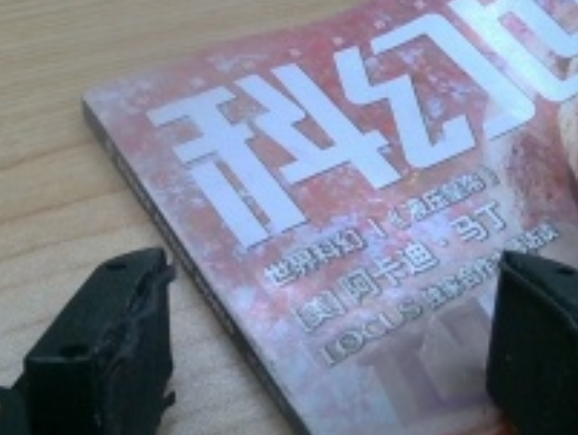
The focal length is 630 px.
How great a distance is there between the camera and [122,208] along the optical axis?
126 mm

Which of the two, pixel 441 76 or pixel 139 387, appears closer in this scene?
pixel 139 387

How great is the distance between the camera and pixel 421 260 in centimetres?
11.3

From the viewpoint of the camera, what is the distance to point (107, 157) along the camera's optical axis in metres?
0.135

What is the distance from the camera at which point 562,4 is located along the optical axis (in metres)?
0.171

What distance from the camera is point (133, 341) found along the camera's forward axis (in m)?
0.075

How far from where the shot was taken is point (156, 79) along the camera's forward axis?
14.5 centimetres

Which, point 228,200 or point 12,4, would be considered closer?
point 228,200

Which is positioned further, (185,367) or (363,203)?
(363,203)

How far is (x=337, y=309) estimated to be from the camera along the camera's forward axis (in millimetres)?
115

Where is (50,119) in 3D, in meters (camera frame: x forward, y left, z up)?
(0.139, 0.053, 0.022)

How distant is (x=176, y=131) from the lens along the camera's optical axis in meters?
0.136

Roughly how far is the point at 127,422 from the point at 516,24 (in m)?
0.144

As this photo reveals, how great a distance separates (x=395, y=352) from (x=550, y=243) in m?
0.038

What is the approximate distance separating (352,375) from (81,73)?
9.6cm

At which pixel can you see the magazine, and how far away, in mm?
[521, 203], 137 mm

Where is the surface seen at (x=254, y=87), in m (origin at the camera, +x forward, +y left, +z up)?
(0.147, 0.008, 0.030)

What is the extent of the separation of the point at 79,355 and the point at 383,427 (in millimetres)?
56
